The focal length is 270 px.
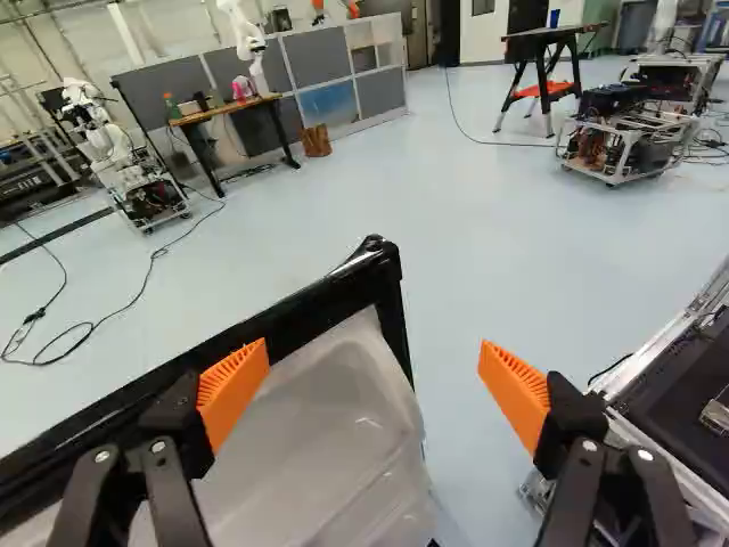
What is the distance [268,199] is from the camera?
8.593 ft

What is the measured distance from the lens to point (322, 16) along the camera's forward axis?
3.271 metres

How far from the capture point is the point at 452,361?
104.6 cm

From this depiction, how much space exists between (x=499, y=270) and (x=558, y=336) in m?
0.440

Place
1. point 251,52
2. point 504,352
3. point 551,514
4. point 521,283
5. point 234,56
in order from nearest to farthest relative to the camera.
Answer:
point 551,514 → point 504,352 → point 521,283 → point 251,52 → point 234,56

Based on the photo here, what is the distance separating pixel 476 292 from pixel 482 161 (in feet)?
5.679

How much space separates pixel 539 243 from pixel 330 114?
3341mm

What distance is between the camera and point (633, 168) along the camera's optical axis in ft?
5.651

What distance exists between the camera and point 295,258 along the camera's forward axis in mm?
1787

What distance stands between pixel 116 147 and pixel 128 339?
167.0cm

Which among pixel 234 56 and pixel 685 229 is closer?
pixel 685 229

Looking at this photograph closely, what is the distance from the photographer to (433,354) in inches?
42.62

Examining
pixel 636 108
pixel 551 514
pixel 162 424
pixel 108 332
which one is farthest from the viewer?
pixel 636 108

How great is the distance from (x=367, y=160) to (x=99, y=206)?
3491mm

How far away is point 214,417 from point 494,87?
6.282 meters

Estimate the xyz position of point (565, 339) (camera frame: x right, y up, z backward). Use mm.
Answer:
(737, -210, -1056)

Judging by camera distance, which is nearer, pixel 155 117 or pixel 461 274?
pixel 461 274

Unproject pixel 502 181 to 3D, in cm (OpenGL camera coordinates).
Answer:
(99.0, 81.0, -212.4)

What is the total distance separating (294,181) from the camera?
2886mm

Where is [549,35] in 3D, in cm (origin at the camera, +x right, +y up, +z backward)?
(153.5, 221.3, -233.8)

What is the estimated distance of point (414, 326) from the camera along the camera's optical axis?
3.966ft

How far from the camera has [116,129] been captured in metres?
2.013

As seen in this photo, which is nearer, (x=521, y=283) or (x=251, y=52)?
(x=521, y=283)
